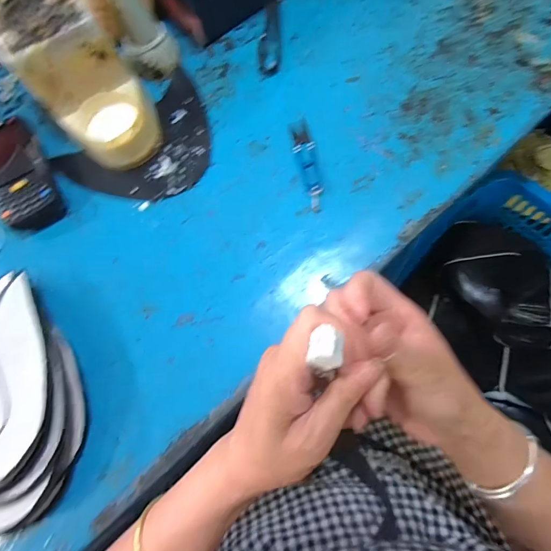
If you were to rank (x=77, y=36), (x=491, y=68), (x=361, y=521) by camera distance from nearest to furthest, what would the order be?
(x=361, y=521) → (x=77, y=36) → (x=491, y=68)

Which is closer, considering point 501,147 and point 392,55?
point 501,147

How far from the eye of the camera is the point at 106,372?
372 millimetres

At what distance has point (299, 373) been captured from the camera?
190 millimetres

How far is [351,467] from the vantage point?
14.41 inches

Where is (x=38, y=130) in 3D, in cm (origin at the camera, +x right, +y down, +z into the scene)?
(-30.2, -18.7, 47.3)

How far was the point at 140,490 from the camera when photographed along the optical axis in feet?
1.108

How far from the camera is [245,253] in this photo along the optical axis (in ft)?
1.296

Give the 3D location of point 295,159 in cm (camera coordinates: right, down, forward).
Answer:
(2.4, -13.8, 41.7)

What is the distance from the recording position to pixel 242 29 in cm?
49.8

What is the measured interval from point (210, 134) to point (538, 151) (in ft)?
2.728

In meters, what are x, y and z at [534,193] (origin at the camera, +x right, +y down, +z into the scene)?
(0.483, -0.153, 0.625)

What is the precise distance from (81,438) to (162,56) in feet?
1.478

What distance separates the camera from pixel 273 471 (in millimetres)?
206

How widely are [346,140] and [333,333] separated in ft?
1.072

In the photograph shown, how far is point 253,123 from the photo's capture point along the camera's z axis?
0.442 metres

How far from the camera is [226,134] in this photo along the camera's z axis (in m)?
0.439

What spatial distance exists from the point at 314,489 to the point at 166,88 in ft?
1.657

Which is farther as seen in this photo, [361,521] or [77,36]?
[77,36]

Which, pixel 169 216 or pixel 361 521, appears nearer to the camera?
pixel 361 521

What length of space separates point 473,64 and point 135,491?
60.7cm

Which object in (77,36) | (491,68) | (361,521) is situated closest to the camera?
(361,521)

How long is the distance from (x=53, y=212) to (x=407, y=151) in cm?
41.7
